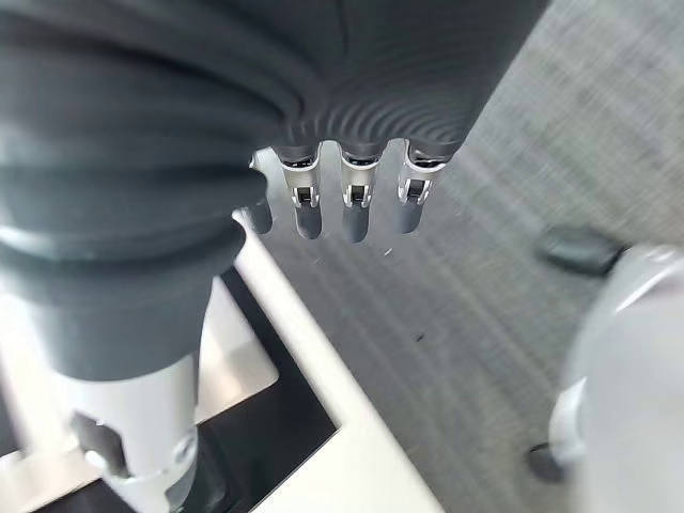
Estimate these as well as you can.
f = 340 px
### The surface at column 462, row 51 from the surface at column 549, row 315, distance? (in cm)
Roughly 63.4 centimeters.

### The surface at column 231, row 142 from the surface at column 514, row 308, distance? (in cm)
Roughly 64.9 centimeters.

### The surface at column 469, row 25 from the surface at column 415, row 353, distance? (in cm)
Roughly 70.1 centimeters.

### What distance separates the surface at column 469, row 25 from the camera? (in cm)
Roughly 5.5 centimeters.

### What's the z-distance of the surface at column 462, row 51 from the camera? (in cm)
Roughly 6.0 centimeters.

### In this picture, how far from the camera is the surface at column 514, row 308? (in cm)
Roughly 59.9 centimeters.

